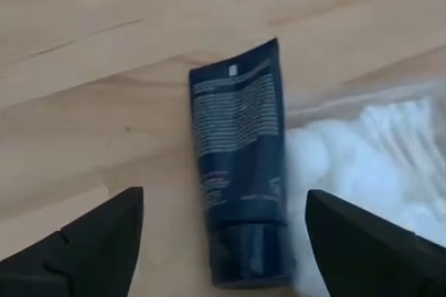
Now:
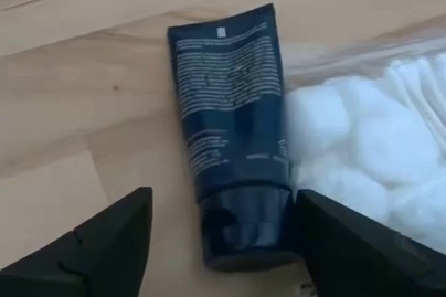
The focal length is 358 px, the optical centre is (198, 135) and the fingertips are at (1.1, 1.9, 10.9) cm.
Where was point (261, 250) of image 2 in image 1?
[261, 278]
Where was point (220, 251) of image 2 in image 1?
[226, 277]
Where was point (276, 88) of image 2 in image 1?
[274, 128]
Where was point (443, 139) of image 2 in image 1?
[409, 178]
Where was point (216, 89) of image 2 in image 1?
[226, 130]
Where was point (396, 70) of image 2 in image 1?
[369, 114]
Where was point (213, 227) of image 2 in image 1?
[221, 257]
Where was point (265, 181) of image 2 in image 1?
[265, 218]
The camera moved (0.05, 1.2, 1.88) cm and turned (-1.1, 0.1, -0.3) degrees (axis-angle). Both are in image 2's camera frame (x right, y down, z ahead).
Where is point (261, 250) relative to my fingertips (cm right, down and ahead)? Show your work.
Same point in image 1: (261, 278)
Lens distortion: small, but the point shifts too little to triangulate reliably
Estimated depth: about 9.1 cm
Right of the camera = (x - centre x) * depth / focal length = (261 - 198) * 9.1 / 358 = 1.6 cm
Down from the camera = (y - centre y) * depth / focal length = (250 - 135) * 9.1 / 358 = 2.9 cm
Offset = (right, down, depth) - fingertips = (1.6, 2.9, 9.1) - (1.1, 1.9, 10.9) = (0.5, 1.0, -1.8) cm
Is that point where the fingertips would close? yes
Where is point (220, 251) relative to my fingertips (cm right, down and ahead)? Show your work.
Same point in image 1: (226, 277)
Lens distortion: small
Corrected for the turn = (226, 277) rotated by (1.1, -0.1, 0.3) degrees = (224, 269)
Shift in y = 269 - 251 = 18 px
Pixels from centre = 269 - 135 = 134 px
Depth = (focal length * move down - pixels from centre * move ahead) / shift = (358 * 1.2 - 134 * 1.88) / 18 = (429.6 - 251.92) / 18 = 177.68 / 18 = 9.9 cm
Right of the camera = (x - centre x) * depth / focal length = (220 - 198) * 9.9 / 358 = 0.6 cm
Down from the camera = (y - centre y) * depth / focal length = (251 - 135) * 9.9 / 358 = 3.2 cm
Offset = (right, down, depth) - fingertips = (0.6, 3.2, 9.9) - (1.1, 1.9, 10.9) = (-0.5, 1.3, -1.0) cm
Is that point where the fingertips would close? yes
